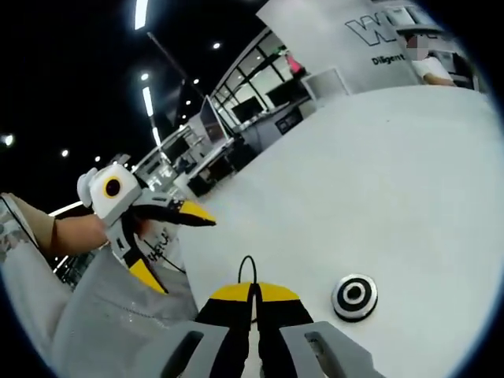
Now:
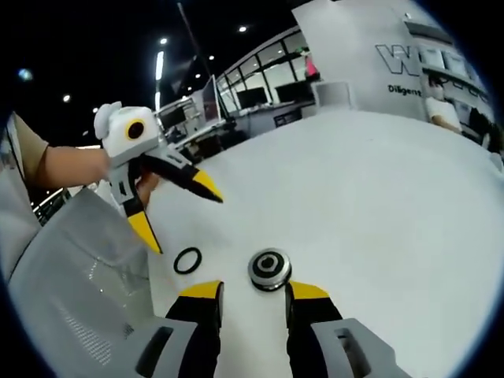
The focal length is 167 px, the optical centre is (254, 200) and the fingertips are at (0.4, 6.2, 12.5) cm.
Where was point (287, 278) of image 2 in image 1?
[374, 301]
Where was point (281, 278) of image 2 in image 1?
[370, 305]
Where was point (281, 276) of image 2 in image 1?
[371, 304]
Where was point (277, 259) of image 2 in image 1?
[363, 286]
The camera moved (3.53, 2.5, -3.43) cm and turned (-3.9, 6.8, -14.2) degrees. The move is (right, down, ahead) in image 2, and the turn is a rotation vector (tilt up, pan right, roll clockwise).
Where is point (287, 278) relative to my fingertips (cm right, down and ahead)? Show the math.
Same point in image 1: (374, 301)
Lens distortion: too large to triangulate
Depth by eye ≈ 14.4 cm
Right of the camera ≈ 3.1 cm
Down from the camera ≈ 7.4 cm
From the fingertips = (right, down, depth) - fingertips = (3.1, 7.4, 14.4) - (0.4, 6.2, 12.5) = (2.7, 1.2, 1.9) cm
Between the fingers? no
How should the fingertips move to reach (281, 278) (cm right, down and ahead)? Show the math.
Same point in image 1: (370, 305)
Lens distortion: too large to triangulate
Depth by eye ≈ 13.9 cm
Right of the camera ≈ 2.5 cm
Down from the camera ≈ 7.2 cm
From the fingertips = (right, down, depth) - fingertips = (2.5, 7.2, 13.9) - (0.4, 6.2, 12.5) = (2.1, 1.0, 1.4) cm
Between the fingers? maybe
